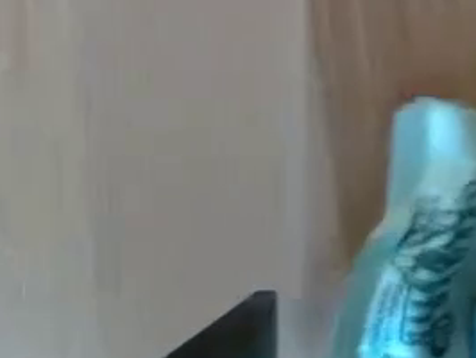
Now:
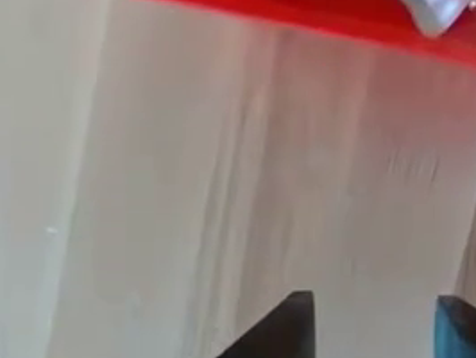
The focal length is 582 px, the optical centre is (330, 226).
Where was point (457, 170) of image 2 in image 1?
out of view
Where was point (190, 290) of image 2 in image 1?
out of view
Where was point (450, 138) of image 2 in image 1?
out of view
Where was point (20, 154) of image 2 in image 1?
out of view
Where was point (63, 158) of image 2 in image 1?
out of view
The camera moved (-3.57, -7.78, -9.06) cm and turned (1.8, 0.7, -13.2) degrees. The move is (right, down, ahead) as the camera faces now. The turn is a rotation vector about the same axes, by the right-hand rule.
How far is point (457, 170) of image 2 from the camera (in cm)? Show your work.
In image 1: out of view, so can't triangulate
Estimated depth ≈ 19.2 cm
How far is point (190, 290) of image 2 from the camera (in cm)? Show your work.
In image 1: out of view, so can't triangulate
Estimated depth ≈ 20.4 cm
